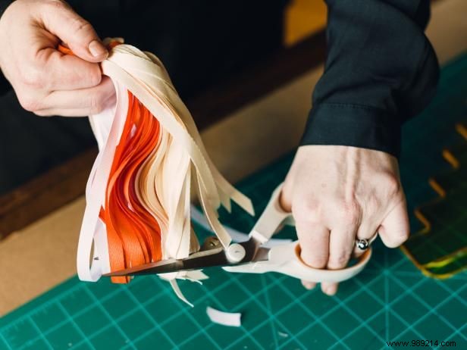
Q: How far apart are point column 53, row 39 and point column 333, row 174 in real space, point to point? Answer in a sentence.
A: The real-world distance between point column 53, row 39 and point column 333, row 174 is approximately 23.4 cm.
Q: How far apart are the black jacket cuff at column 353, row 127 and the scissors at column 252, row 254 in real space, point to point? Answer in a sentence.
A: The real-world distance between the black jacket cuff at column 353, row 127 and the scissors at column 252, row 254 is approximately 13.0 cm.
Q: How far apart are the paper scrap at column 224, row 317 and the bundle of ribbon strips at column 147, row 175 in real space, point to point? Answer in a sentence.
A: The real-world distance between the paper scrap at column 224, row 317 and the bundle of ribbon strips at column 147, row 175 is approximately 13.9 cm.
Q: How far apart are point column 406, row 73 and the scissors blade at column 190, row 262 in real space, point to point? Answer in a sentence.
A: The real-world distance between point column 406, row 73 and the scissors blade at column 190, row 262 is approximately 22.9 cm.
Q: The paper scrap at column 224, row 317 is how far from the camera? Answer in a sentence.
A: The estimated depth of the paper scrap at column 224, row 317 from the camera is 71.0 cm.
Q: the depth at the black jacket cuff at column 353, row 127? Answer in a sentence.
A: The depth at the black jacket cuff at column 353, row 127 is 66.4 cm.
Q: Tell me the distance between the camera and the bundle of ribbon strips at column 147, row 175. Answer in a sentence.
A: The bundle of ribbon strips at column 147, row 175 has a depth from the camera of 66.3 cm.
